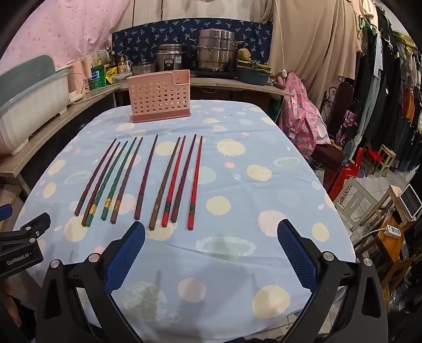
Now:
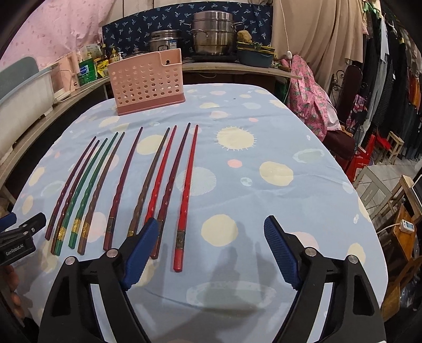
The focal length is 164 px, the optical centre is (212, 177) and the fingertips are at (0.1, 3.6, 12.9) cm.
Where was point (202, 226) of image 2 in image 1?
[207, 203]
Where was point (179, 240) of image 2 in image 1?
[192, 210]
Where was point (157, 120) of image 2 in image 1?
[170, 130]
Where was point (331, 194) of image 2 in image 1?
[302, 189]
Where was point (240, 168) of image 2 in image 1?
[233, 168]
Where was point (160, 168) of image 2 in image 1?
[176, 166]
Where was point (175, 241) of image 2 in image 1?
[188, 210]
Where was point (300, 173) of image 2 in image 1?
[277, 173]
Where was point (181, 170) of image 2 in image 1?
[191, 167]
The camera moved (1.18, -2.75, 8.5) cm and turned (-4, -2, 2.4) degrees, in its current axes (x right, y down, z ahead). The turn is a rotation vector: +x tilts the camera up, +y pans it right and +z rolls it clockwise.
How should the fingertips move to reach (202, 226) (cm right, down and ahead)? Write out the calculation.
Match in image 1: (207, 203)
Lens distortion: small
With the camera's turn undone = (207, 203) rotated by (4, 2, -2.4) degrees = (214, 191)
Disparity in y = 191 - 226 = -35 px
Pixels from centre = 191 - 177 = 14 px
Depth = (focal length * move down - pixels from centre * move ahead) / disparity = (164 * (-2.75) - 14 * 8.5) / (-35) = (-451 - 119) / (-35) = -570 / (-35) = 16.3 cm
Right of the camera ≈ -1.0 cm
Down from the camera ≈ 5.1 cm
From the fingertips = (right, down, depth) - fingertips = (-1.0, 5.1, 16.3) - (0.1, 3.6, 12.9) = (-1.1, 1.5, 3.4) cm
Would the fingertips close on that exact spot? no
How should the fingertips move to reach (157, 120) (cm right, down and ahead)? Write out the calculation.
Match in image 1: (170, 130)
Lens distortion: too large to triangulate
Depth ≈ 31.0 cm
Right of the camera ≈ -11.2 cm
Down from the camera ≈ -11.7 cm
From the fingertips = (right, down, depth) - fingertips = (-11.2, -11.7, 31.0) - (0.1, 3.6, 12.9) = (-11.3, -15.3, 18.1) cm
Would the fingertips close on that exact spot? no
